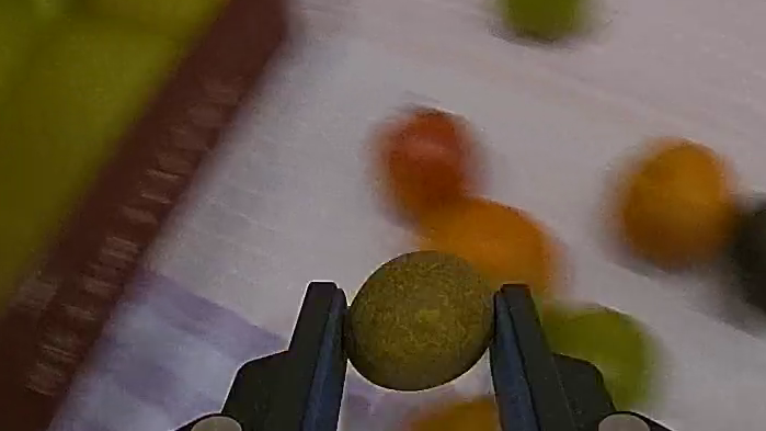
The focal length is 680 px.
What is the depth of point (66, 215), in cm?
16.0
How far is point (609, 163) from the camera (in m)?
0.217
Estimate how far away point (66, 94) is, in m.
0.247
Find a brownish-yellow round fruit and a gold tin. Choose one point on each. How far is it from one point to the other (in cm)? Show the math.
Brownish-yellow round fruit: pixel (421, 318), depth: about 11.1 cm
Gold tin: pixel (203, 99), depth: about 20.9 cm
Offset across the image: about 8.1 cm
Depth offset = 20.9 - 11.1 = 9.8 cm
Distance = sqrt(offset across the image^2 + depth offset^2) = sqrt(8.1^2 + 9.8^2) = 12.7 cm
